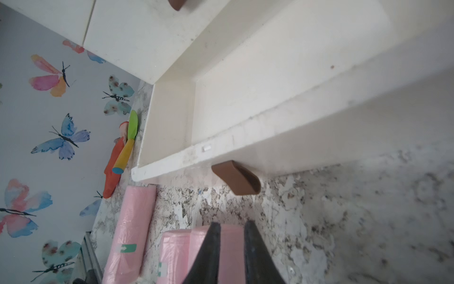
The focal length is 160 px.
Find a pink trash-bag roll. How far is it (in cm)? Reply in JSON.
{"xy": [123, 264], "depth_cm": 23.0}
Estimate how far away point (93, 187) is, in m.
0.563
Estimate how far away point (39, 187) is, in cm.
47.6
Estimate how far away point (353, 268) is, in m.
0.097
